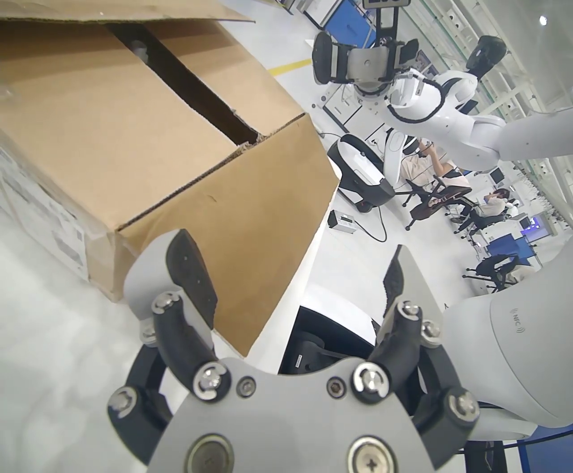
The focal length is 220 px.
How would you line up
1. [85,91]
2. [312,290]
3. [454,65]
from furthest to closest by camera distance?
[454,65] → [312,290] → [85,91]

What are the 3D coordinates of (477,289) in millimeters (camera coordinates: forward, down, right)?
(3694, 945, 3344)

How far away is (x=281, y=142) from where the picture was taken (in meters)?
0.24

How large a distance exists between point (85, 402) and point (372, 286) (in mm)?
1737

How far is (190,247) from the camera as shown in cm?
10.8

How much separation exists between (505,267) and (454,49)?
5.14m

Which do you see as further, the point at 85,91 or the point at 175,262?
the point at 85,91

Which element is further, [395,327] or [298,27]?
[298,27]

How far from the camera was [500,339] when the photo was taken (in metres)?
0.31

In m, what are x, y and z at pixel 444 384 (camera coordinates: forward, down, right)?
(0.067, 0.049, 0.051)

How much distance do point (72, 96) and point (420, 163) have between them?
2825 mm

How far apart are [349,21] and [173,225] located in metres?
7.25

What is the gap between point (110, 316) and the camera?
0.20m

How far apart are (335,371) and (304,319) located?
75.7 centimetres

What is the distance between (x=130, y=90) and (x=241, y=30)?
3.45 metres

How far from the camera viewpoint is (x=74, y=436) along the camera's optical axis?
6.04 inches

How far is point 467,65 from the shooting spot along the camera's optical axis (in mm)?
1386

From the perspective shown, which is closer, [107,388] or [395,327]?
[395,327]

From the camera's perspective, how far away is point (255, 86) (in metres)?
0.27

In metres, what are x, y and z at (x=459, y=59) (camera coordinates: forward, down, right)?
(4.687, -4.278, 4.042)

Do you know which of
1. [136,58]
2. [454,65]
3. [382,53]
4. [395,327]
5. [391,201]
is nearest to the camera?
[395,327]

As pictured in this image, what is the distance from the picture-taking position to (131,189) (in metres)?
0.12

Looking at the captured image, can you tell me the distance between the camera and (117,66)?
0.473ft
